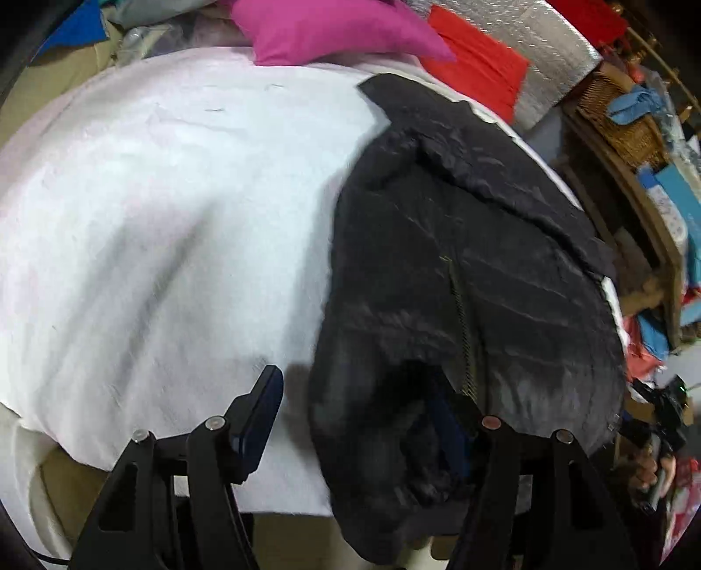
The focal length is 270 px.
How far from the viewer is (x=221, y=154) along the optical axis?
0.160 meters

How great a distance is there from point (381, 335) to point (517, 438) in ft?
0.244

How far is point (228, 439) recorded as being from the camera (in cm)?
6.6

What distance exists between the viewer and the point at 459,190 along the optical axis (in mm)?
223

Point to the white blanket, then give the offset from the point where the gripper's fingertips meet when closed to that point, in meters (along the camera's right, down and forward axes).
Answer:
(166, 210), offset (-0.114, -0.091, 0.001)

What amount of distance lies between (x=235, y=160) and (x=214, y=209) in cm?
4.9

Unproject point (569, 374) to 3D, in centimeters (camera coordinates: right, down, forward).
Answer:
(17.1, 5.7, 15.2)

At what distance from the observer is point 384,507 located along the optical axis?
10.3cm

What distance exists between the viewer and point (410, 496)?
0.346ft

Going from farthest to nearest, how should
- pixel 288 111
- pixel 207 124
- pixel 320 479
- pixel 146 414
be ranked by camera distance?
pixel 288 111
pixel 207 124
pixel 320 479
pixel 146 414

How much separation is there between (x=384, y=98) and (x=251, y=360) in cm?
31.7

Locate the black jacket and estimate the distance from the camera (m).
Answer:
(473, 272), 0.169 m

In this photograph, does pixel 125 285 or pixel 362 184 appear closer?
pixel 125 285

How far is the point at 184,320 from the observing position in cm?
11.8

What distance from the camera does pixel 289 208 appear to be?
0.162m

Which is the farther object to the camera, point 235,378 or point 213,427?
point 235,378

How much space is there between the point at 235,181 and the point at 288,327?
0.105m

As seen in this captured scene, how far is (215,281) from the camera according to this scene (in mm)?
130

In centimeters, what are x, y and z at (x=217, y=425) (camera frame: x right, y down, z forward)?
(-4.1, 3.8, 6.9)
